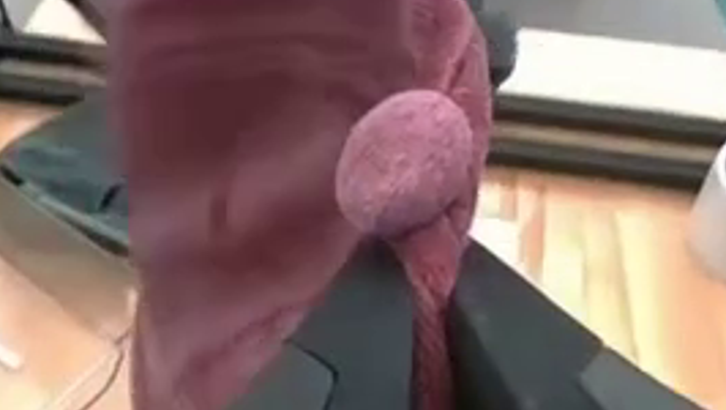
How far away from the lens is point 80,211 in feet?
1.98

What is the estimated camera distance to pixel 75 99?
766 millimetres

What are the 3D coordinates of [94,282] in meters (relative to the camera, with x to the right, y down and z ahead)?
(-0.193, 0.055, 0.635)

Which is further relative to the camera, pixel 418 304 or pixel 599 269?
pixel 599 269

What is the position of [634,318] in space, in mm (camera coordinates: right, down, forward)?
(192, 79, 648)

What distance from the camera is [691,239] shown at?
0.69 metres

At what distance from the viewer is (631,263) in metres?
0.68

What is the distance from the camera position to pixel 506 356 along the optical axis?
75 mm

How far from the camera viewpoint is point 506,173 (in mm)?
742

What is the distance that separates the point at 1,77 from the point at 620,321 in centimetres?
55.8

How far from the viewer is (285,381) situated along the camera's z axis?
0.07 m

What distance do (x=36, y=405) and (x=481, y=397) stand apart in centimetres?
55.2

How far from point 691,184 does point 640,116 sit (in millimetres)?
74

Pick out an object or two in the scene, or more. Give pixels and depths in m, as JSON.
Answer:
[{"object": "pompom", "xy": [405, 162], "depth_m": 0.101}]

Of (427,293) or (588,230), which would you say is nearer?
(427,293)

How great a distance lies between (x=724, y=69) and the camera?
33.43 inches

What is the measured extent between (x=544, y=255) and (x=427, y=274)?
606 millimetres
